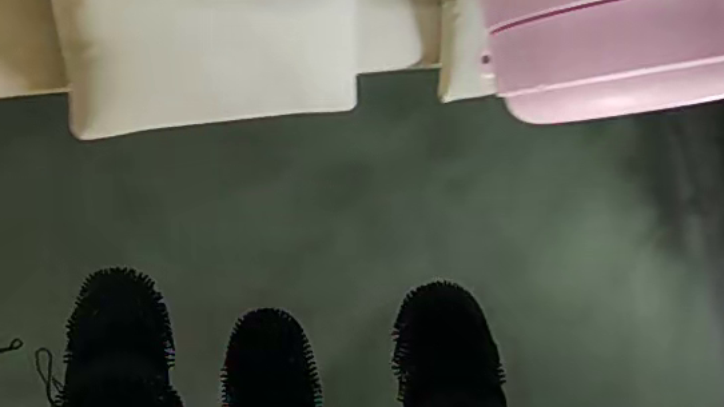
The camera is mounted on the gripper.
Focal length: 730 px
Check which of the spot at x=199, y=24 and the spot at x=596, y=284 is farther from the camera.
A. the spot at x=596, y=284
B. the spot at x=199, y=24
A.
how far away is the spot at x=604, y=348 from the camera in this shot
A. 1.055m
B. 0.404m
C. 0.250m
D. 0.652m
A.
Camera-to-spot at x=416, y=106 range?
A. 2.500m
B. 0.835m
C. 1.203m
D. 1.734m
B.
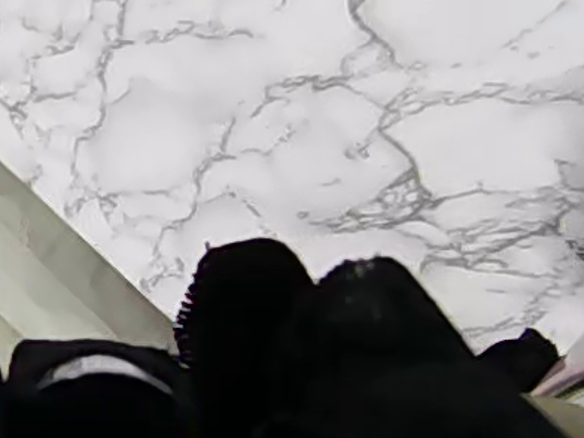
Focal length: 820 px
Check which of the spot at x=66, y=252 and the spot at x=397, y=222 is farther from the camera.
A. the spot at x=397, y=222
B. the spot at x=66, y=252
B.
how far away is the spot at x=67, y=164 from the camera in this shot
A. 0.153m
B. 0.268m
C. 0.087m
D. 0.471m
D.
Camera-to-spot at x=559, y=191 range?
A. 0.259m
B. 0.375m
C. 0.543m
B.
